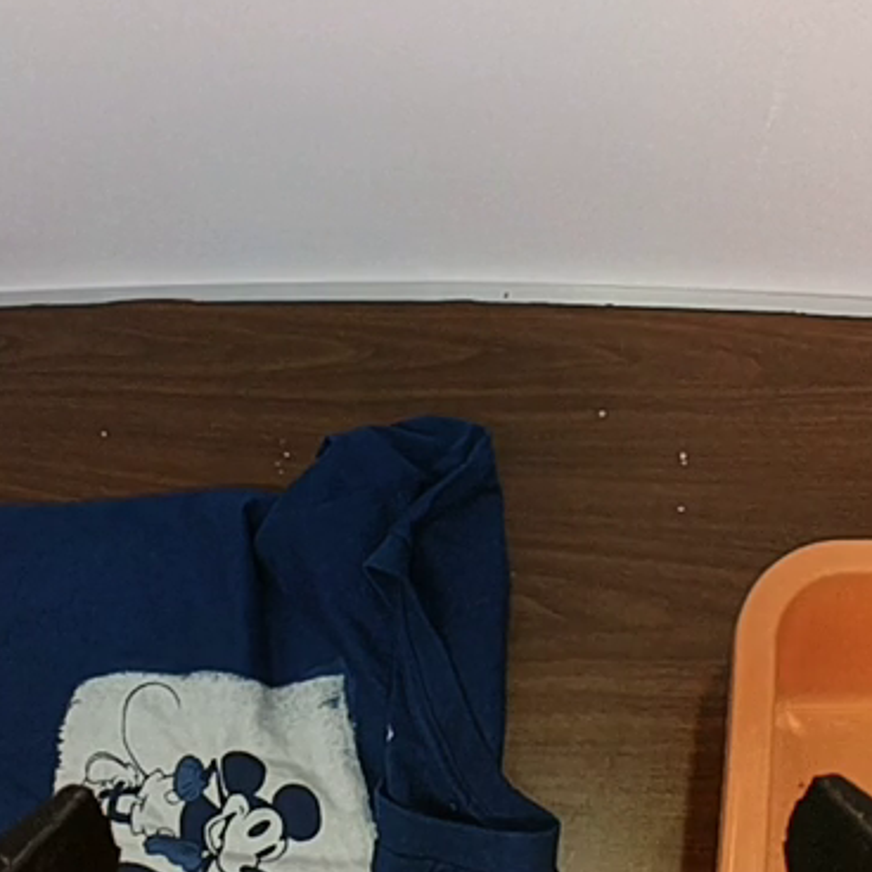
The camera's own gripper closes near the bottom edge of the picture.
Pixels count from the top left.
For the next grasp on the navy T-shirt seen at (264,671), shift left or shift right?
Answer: left
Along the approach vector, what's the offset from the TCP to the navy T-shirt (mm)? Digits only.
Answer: 246
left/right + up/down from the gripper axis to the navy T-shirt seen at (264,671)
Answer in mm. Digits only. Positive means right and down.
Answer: (-94, 196)
